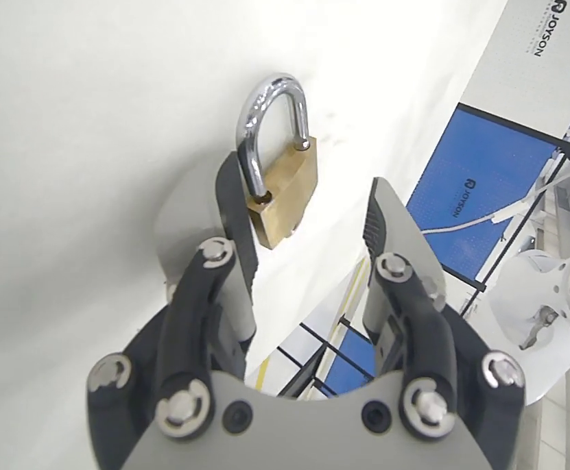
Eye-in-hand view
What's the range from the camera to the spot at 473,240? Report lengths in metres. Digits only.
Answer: 2.904
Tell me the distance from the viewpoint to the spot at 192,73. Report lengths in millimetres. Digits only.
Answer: 89
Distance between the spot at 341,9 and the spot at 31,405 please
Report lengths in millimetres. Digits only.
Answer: 179
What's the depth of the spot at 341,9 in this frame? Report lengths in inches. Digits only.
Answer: 4.6
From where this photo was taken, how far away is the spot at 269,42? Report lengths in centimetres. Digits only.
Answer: 10.0
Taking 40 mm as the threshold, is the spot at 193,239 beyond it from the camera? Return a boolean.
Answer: True
